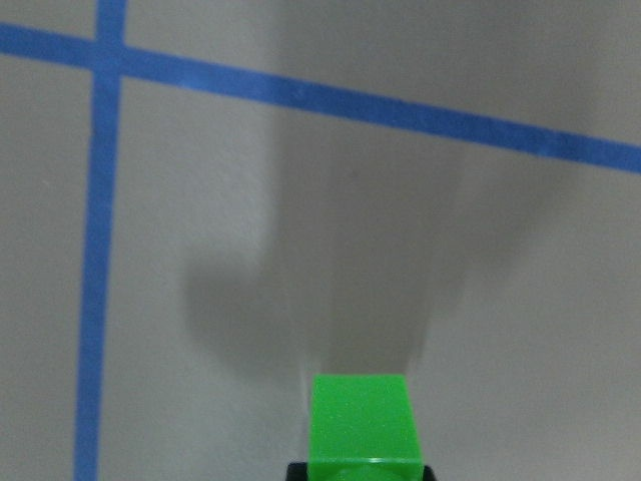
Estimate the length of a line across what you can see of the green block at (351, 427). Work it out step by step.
Physical size ≈ 3.3 cm
Endpoints: (310, 427), (415, 427)
Size in the image = 415 − 310 = 105 px
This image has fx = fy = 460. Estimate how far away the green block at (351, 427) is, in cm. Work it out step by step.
Distance from the camera = focal length × physical size ÷ size in the image = 460 × 3.3 ÷ 105 = 14.5 cm
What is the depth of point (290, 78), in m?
0.187
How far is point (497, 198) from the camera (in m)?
0.197
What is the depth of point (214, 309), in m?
0.204
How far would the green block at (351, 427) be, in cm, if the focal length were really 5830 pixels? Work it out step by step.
Distance from the camera = focal length × physical size ÷ size in the image = 5830 × 3.3 ÷ 105 = 183.2 cm
